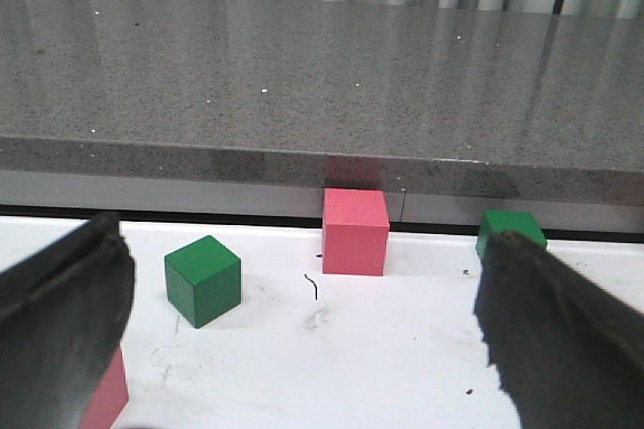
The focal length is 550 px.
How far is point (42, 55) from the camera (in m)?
0.743
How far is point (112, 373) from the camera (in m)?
0.372
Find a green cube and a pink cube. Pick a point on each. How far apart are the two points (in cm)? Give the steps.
Green cube: pixel (203, 278), depth ≈ 44.8 cm
Pink cube: pixel (355, 221), depth ≈ 51.1 cm
Offset in the image plane ≈ 13.3 cm
Depth offset = 51.1 - 44.8 = 6.3 cm
Distance = √(offset in the image plane² + depth offset²) = √(13.3² + 6.3²) = 14.7 cm
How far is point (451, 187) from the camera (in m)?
0.570
